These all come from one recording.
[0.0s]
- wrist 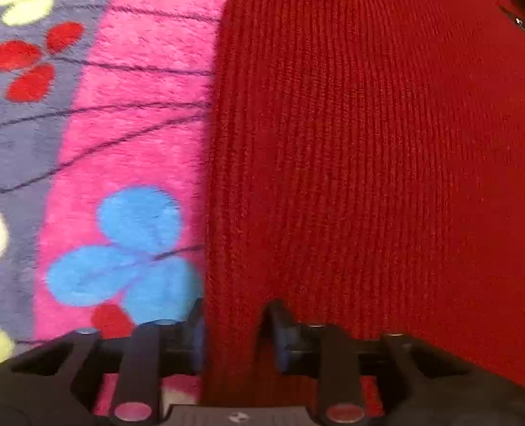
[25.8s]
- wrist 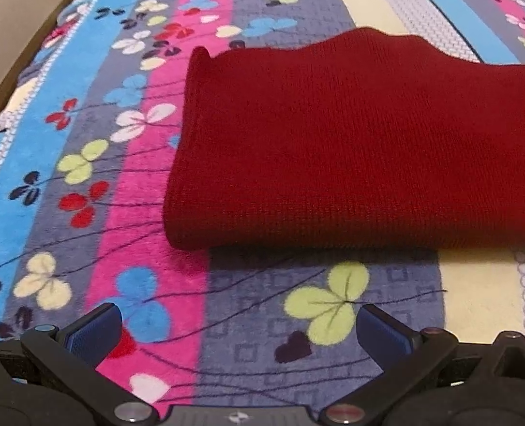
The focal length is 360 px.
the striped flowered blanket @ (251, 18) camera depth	55.0 cm
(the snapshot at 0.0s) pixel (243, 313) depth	14.4 cm
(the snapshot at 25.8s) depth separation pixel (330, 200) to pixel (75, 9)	36.8 cm
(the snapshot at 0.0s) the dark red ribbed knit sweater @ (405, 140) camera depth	20.4 cm
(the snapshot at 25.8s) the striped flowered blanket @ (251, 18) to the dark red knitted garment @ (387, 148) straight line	38.2 cm
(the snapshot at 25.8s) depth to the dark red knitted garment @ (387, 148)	31.7 cm
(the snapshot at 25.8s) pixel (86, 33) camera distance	57.2 cm
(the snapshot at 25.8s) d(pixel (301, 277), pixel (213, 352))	9.7 cm
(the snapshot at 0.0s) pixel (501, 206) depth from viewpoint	22.1 cm
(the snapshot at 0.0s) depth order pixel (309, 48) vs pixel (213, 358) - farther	pixel (309, 48)
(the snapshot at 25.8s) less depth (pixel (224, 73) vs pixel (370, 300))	pixel (370, 300)
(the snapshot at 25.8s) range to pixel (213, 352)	27.5 cm
